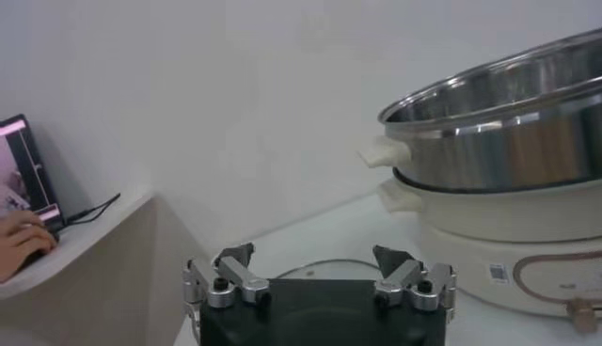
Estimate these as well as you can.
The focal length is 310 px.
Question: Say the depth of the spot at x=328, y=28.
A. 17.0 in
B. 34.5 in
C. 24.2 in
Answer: C

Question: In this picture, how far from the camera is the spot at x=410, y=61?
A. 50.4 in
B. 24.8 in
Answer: B

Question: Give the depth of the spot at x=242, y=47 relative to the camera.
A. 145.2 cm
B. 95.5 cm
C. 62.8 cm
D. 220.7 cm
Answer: C

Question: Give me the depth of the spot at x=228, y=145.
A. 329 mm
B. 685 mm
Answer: B

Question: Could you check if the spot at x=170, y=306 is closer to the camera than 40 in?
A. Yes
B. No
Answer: A

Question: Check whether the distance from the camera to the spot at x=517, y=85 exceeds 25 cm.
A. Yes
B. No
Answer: A

